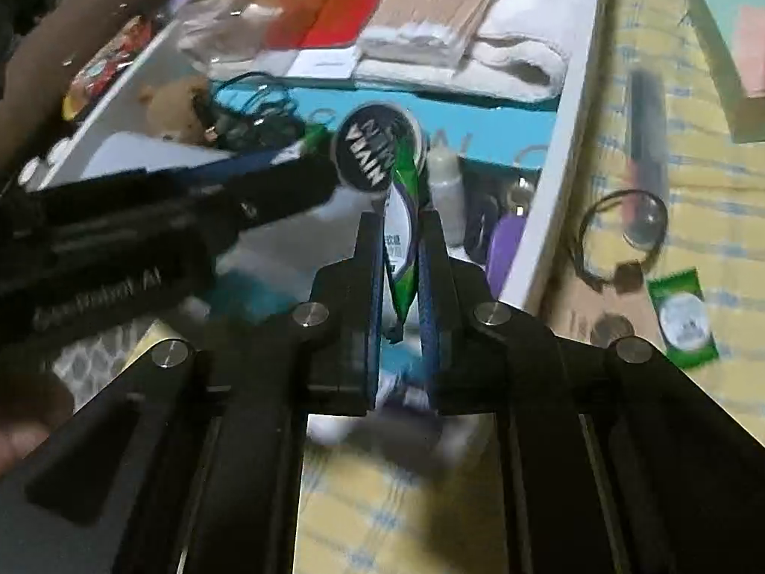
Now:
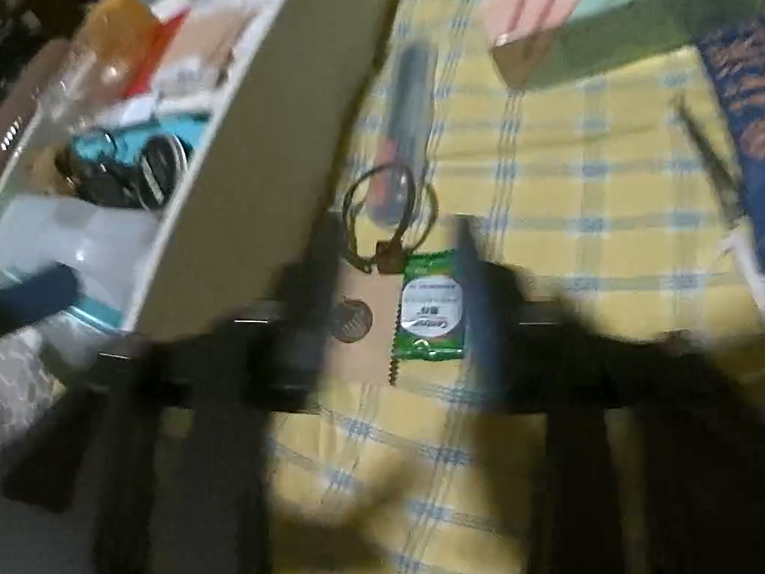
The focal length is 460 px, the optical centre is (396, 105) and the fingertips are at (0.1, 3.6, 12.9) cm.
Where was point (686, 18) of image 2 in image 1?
out of view
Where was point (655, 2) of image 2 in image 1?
out of view
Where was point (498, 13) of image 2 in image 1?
[750, 69]
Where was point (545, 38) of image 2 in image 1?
out of view
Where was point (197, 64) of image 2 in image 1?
[448, 33]
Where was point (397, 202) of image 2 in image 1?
[649, 224]
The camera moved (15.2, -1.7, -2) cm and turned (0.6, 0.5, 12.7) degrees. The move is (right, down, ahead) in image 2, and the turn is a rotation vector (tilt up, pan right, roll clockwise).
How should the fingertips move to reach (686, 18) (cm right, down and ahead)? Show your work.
Match in image 1: out of view, so can't triangulate
Depth ≈ 21.1 cm
Right of the camera ≈ 15.8 cm
Down from the camera ≈ -4.7 cm
From the fingertips = (right, down, depth) − fingertips = (15.8, -4.7, 21.1) − (0.1, 3.6, 12.9) = (15.7, -8.3, 8.2) cm
Is that point where the fingertips would close? no
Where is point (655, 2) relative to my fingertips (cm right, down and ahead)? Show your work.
Match in image 1: out of view, so can't triangulate
Depth ≈ 20.6 cm
Right of the camera ≈ 13.4 cm
Down from the camera ≈ -5.3 cm
From the fingertips = (right, down, depth) − fingertips = (13.4, -5.3, 20.6) − (0.1, 3.6, 12.9) = (13.3, -8.9, 7.7) cm
Is that point where the fingertips would close? no
